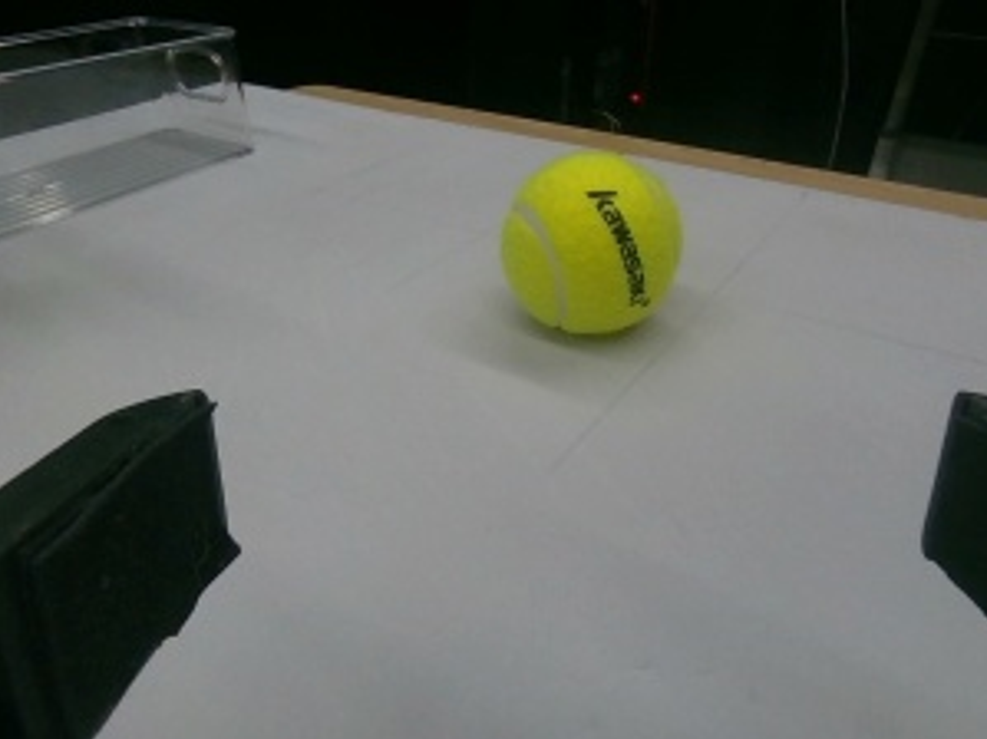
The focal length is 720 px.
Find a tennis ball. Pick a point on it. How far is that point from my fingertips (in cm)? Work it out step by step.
Where the fingertips would meet: pixel (570, 437), depth: about 11.2 cm
Tennis ball: pixel (589, 235), depth: about 23.9 cm
Forward = object depth - fingertip depth = 23.9 - 11.2 = 12.7 cm
Right of the fingertips: about 1.6 cm
Down from the fingertips: about -6.0 cm
Distance = sqrt(forward^2 + right^2 + down^2) = sqrt(12.7^2 + 1.6^2 + (-6.0)^2) = 14.1 cm
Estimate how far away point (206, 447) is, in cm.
8.2
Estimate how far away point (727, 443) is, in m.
0.23
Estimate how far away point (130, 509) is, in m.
0.07
